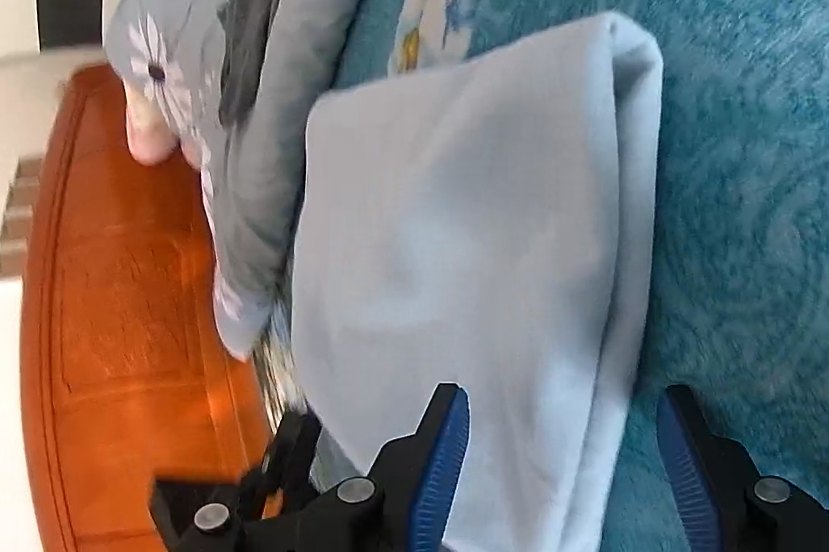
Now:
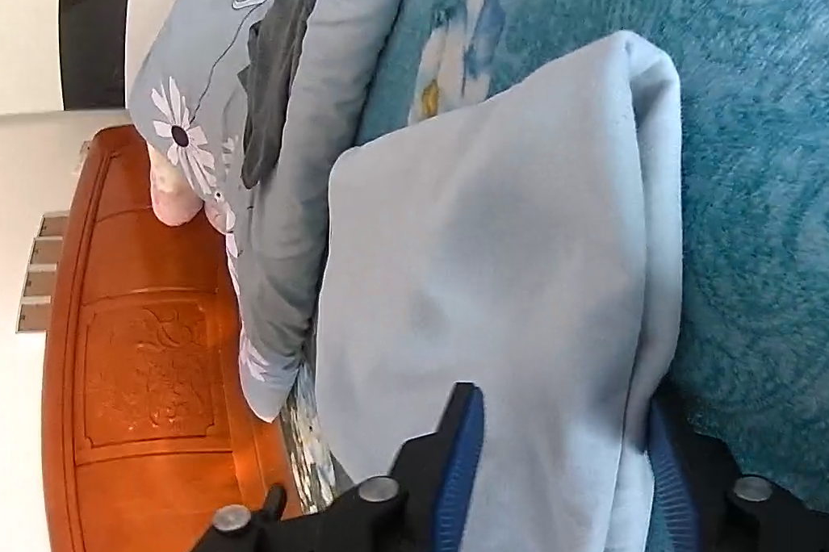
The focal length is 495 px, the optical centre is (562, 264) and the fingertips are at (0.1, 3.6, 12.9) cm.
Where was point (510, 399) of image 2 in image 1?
[483, 361]
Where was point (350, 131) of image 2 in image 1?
[329, 74]
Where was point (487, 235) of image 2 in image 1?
[463, 198]
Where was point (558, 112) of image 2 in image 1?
[539, 86]
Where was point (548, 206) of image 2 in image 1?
[525, 176]
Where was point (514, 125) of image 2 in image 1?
[494, 93]
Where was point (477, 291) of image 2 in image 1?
[452, 253]
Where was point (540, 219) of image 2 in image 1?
[516, 187]
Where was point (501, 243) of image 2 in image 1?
[477, 207]
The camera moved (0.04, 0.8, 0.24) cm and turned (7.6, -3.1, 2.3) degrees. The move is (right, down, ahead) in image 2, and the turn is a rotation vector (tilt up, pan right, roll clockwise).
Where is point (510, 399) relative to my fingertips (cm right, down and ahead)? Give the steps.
Match in image 1: (483, 361)
Lens distortion: too large to triangulate
Depth ≈ 13.0 cm
Right of the camera ≈ -1.4 cm
Down from the camera ≈ 3.7 cm
From the fingertips = (right, down, depth) - fingertips = (-1.4, 3.7, 13.0) - (0.1, 3.6, 12.9) = (-1.5, 0.1, 0.1) cm
Between the fingers? yes
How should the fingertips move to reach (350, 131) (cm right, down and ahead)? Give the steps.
Match in image 1: (329, 74)
Lens distortion: too large to triangulate
Depth ≈ 30.6 cm
Right of the camera ≈ -14.4 cm
Down from the camera ≈ -9.1 cm
From the fingertips = (right, down, depth) - fingertips = (-14.4, -9.1, 30.6) - (0.1, 3.6, 12.9) = (-14.5, -12.7, 17.7) cm
Between the fingers? no
